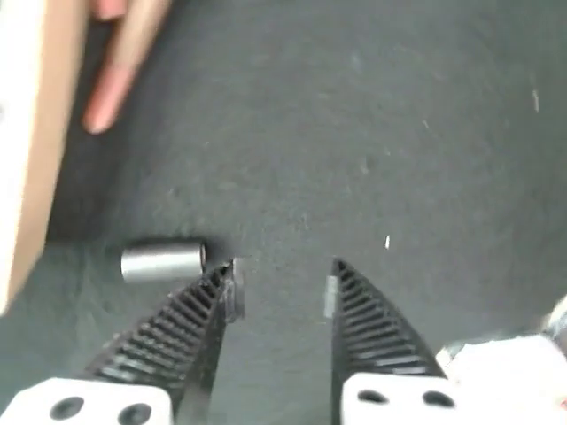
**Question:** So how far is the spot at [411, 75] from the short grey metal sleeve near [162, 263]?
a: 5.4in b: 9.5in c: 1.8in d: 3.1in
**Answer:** a: 5.4in

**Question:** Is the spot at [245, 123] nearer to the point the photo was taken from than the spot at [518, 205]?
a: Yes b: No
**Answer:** a: Yes

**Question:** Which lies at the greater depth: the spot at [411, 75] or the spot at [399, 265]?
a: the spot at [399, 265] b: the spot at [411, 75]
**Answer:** a: the spot at [399, 265]

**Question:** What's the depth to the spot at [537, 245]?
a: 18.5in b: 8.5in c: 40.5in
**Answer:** b: 8.5in

